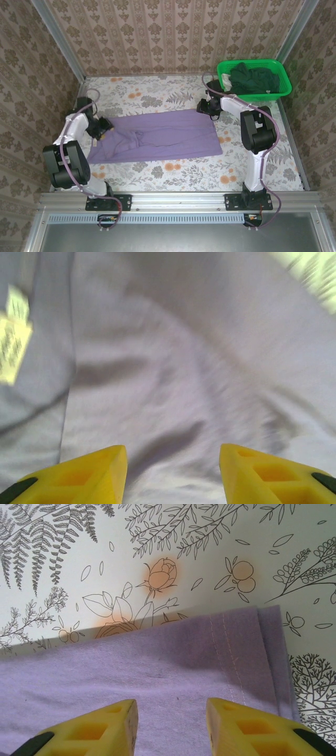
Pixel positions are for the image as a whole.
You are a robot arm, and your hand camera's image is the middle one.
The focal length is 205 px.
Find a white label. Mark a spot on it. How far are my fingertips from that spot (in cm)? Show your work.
Where the fingertips would meet: pixel (173, 452), depth ≈ 9.4 cm
White label: pixel (13, 342), depth ≈ 12.4 cm
Forward = object depth - fingertip depth = 12.4 - 9.4 = 3.0 cm
Right of the fingertips ≈ -9.8 cm
Down from the fingertips ≈ -5.7 cm
Distance = √(forward² + right² + down²) = √(3.0² + (-9.8)² + (-5.7)²) = 11.7 cm
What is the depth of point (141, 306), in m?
0.138
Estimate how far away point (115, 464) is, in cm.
7.7
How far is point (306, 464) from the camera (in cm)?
25.8
